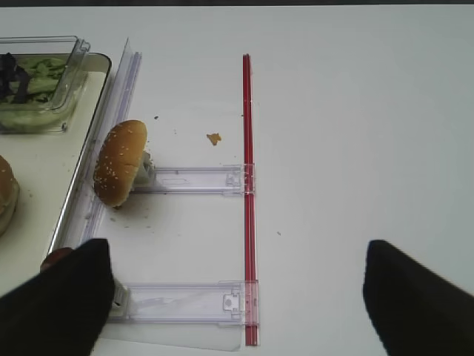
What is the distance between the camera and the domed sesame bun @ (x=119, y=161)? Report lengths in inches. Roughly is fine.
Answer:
About 13 inches.
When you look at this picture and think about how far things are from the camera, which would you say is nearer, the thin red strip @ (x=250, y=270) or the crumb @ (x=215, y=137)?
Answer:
The thin red strip.
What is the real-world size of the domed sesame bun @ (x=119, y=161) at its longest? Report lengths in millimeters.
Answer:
About 85 millimeters.
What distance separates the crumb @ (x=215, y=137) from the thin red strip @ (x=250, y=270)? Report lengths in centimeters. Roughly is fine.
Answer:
About 17 centimeters.
